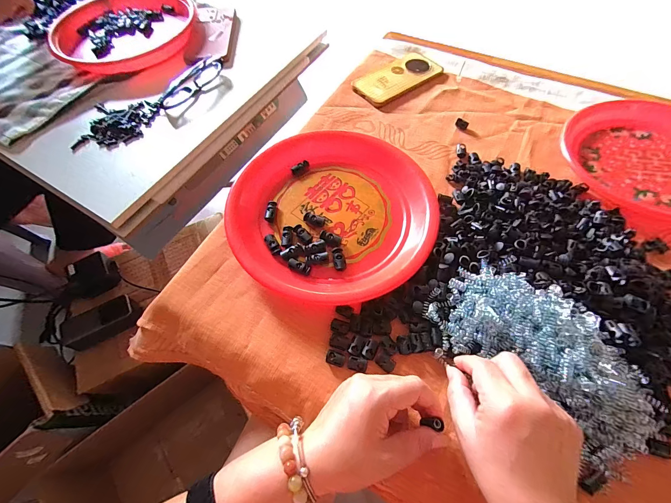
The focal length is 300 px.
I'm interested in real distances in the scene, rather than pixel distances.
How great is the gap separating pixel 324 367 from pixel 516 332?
0.617 feet

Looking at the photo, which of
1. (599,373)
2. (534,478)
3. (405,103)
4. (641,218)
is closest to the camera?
(534,478)

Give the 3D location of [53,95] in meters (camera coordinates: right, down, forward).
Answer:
(-0.461, -0.255, 0.487)

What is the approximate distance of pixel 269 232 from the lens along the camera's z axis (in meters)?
0.385

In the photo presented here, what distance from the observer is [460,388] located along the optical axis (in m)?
0.267

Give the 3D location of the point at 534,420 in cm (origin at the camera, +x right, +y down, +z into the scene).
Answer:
(13.8, 11.7, 21.0)

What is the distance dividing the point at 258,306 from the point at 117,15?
69.0 cm

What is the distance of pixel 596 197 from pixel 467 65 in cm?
31.7

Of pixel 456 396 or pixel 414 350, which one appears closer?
pixel 456 396

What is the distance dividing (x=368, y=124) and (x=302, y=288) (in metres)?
0.303

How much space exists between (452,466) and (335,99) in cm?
52.8

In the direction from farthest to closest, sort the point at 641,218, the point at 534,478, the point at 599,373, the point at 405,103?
1. the point at 405,103
2. the point at 641,218
3. the point at 599,373
4. the point at 534,478

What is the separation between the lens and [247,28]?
57.4 centimetres

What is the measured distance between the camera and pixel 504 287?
302 mm

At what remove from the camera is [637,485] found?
0.262m

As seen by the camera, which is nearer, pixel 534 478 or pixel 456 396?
pixel 534 478

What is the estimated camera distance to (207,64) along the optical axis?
500 mm

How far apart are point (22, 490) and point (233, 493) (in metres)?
0.628

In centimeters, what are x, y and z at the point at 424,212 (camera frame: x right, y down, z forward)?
(11.3, -4.9, 38.4)

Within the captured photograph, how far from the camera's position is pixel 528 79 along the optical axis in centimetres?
53.4

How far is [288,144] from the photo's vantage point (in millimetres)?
421

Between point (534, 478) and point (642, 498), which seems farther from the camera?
point (642, 498)

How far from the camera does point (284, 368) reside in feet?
1.016
